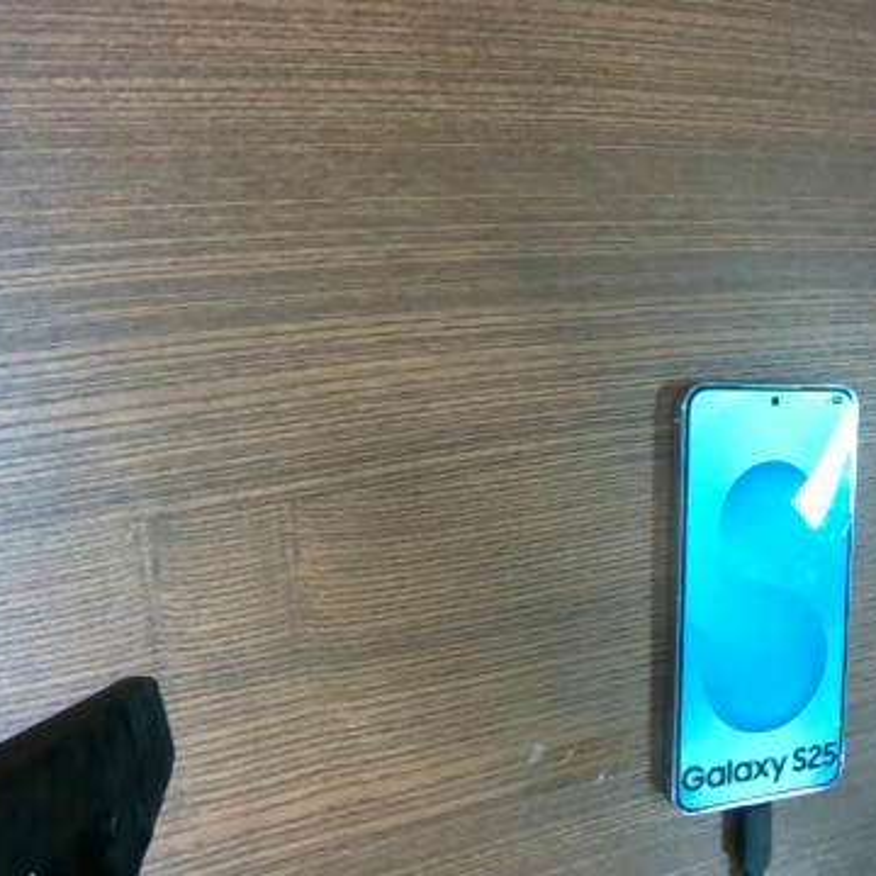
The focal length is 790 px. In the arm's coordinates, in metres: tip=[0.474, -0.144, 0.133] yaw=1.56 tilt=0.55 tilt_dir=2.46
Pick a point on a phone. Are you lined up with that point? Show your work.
Phone: at (765, 490)
Spot straight below the gripper: (379, 539)
Error right in the picture ≈ 0.128 m
Error up in the picture ≈ 0.011 m
Picture right, in the arm's axes = (cos(yaw), sin(yaw)) = (cos(1.56), sin(1.56)) = (0.011, 1.000)
Picture up, in the arm's axes = (-sin(yaw), cos(yaw)) = (-1.000, 0.011)
Move = error right × picture right + error up × picture up = 0.128 × (0.011, 1.000) + 0.011 × (-1.000, 0.011) = (-0.010, 0.128) m
Target = tip + move = (0.474, -0.144) + (-0.010, 0.128) = (0.464, -0.016) m
Distance to move = √((-0.010)² + 0.128²) = 0.128 m
Lined up (within 0.02 m)? 0.128 ≥ 0.02, so no
